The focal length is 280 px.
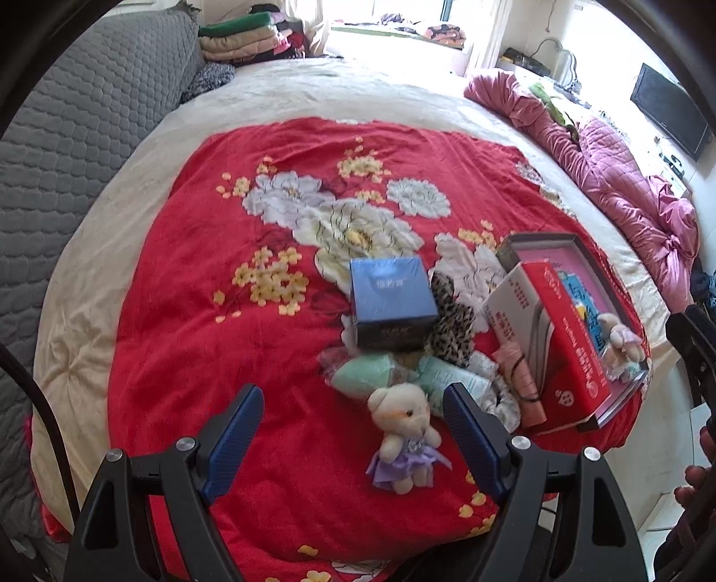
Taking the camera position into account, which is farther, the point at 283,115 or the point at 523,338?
the point at 283,115

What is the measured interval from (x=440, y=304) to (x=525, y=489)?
20.2 centimetres

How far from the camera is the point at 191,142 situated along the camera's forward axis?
0.479 meters

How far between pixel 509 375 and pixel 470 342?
0.195 feet

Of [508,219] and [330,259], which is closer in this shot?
[330,259]

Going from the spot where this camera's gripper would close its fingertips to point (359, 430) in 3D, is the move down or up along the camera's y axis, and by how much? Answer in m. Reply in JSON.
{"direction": "down", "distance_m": 0.075}

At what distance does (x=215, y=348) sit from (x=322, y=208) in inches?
9.97

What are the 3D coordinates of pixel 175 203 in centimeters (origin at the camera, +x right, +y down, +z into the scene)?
(-29.1, -17.7, 34.8)

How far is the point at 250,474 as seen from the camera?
0.208 meters

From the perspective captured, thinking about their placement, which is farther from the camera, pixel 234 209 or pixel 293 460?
pixel 234 209

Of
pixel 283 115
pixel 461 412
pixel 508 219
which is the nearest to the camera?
pixel 461 412

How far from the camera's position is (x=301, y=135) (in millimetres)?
468

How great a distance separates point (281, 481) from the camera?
208 mm

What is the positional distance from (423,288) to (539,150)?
0.906 m

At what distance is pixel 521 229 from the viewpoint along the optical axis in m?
0.411

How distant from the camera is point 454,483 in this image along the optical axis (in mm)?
213

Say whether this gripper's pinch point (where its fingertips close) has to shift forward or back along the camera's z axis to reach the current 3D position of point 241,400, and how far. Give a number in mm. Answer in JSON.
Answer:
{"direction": "back", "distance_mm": 33}

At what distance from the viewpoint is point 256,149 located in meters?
0.444

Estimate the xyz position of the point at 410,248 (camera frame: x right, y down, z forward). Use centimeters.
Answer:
(7.2, -8.5, 35.2)

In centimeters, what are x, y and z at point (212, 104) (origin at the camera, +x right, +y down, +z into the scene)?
(-47.7, -69.7, 62.3)

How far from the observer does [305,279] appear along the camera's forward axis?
0.320 meters

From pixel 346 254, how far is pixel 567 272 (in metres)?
0.383

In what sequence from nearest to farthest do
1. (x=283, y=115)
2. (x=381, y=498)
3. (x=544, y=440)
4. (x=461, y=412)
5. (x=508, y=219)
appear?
(x=461, y=412) < (x=381, y=498) < (x=544, y=440) < (x=508, y=219) < (x=283, y=115)

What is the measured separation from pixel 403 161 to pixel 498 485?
54.2cm

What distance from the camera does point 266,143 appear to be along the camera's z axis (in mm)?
454

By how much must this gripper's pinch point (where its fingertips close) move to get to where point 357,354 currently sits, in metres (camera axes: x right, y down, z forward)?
(0.002, 0.005, 0.130)

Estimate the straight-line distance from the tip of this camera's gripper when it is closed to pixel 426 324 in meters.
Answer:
0.138
